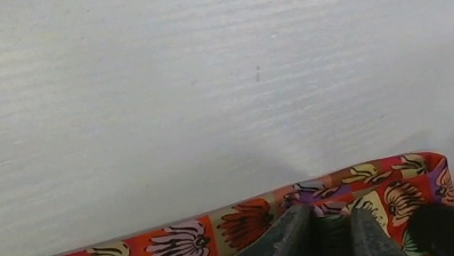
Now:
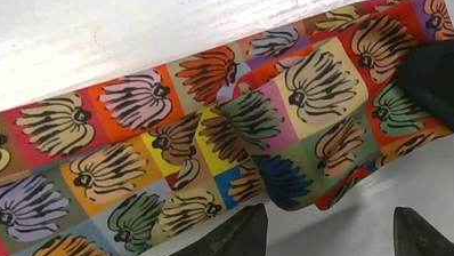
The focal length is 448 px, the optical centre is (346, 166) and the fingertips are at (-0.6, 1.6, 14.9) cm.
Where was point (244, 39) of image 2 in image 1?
[278, 190]
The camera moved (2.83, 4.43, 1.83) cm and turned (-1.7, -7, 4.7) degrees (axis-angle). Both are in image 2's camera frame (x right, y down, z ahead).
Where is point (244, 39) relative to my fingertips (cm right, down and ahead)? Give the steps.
In image 1: (278, 190)
Lens distortion: small
Without the rotation = (278, 190) rotated by (1.7, 7, -4.7) degrees = (335, 180)
Parallax in y = 180 − 39 = 141 px
Pixels from centre = 180 − 166 = 14 px
Depth = (focal length × move down − pixels from centre × move ahead) ÷ parallax = (448 × 4.43 − 14 × 1.83) ÷ 141 = (1984.64 − 25.62) ÷ 141 = 1959.02 ÷ 141 = 13.9 cm
Right of the camera = (x − centre x) × depth ÷ focal length = (244 − 346) × 13.9 ÷ 448 = -3.2 cm
Down from the camera = (y − centre y) × depth ÷ focal length = (39 − 166) × 13.9 ÷ 448 = -3.9 cm
Offset = (right, down, depth) − fingertips = (-3.2, -3.9, 13.9) − (-0.6, 1.6, 14.9) = (-2.6, -5.5, -1.0) cm
Between the fingers? no
